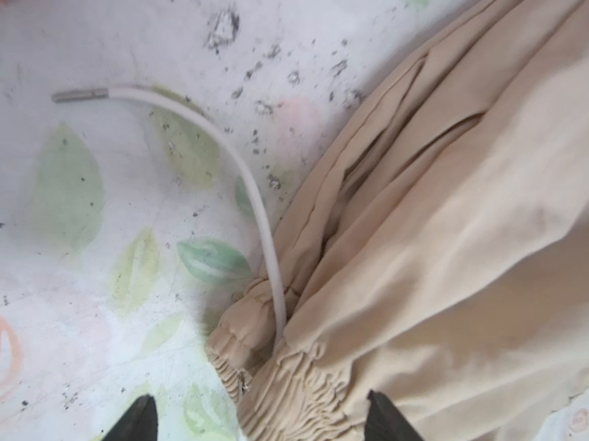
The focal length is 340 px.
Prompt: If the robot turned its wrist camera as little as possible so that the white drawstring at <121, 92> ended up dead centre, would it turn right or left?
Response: Left

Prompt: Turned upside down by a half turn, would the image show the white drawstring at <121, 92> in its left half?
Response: No

